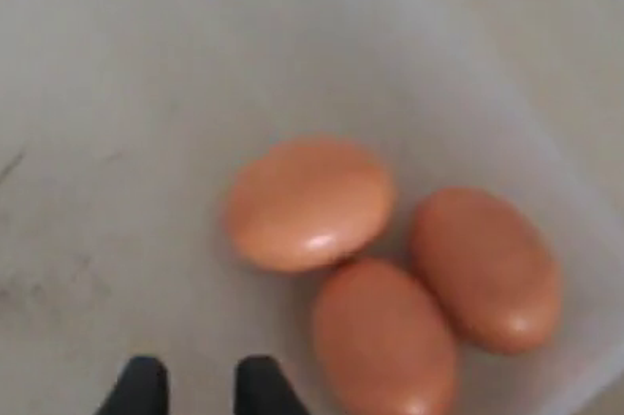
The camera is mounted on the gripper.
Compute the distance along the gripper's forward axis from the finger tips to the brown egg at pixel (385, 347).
10.9 centimeters
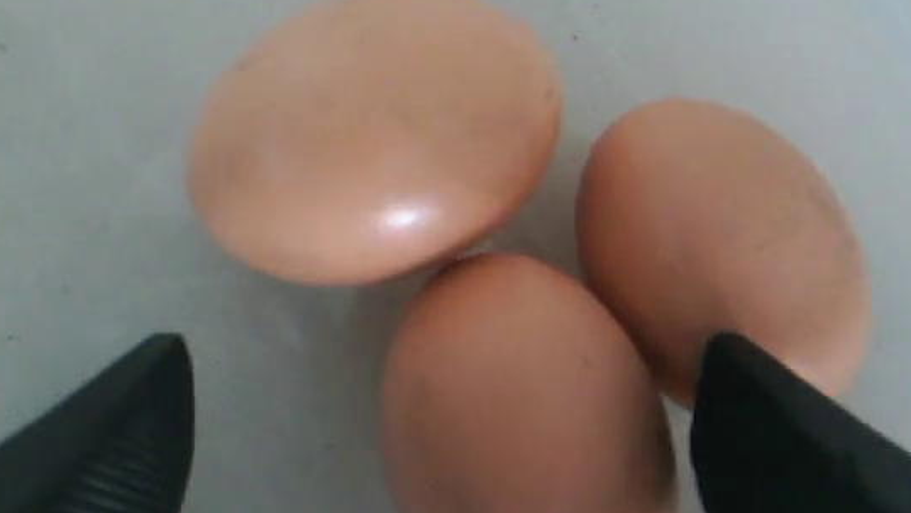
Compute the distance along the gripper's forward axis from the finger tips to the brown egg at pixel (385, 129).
0.6 centimeters
